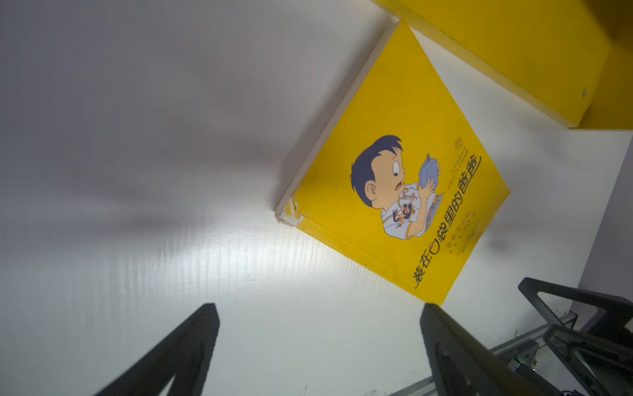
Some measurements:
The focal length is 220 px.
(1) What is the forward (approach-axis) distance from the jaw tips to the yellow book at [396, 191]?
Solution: 8.9 cm.
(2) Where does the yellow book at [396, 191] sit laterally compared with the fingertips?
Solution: Right: 6.1 cm.
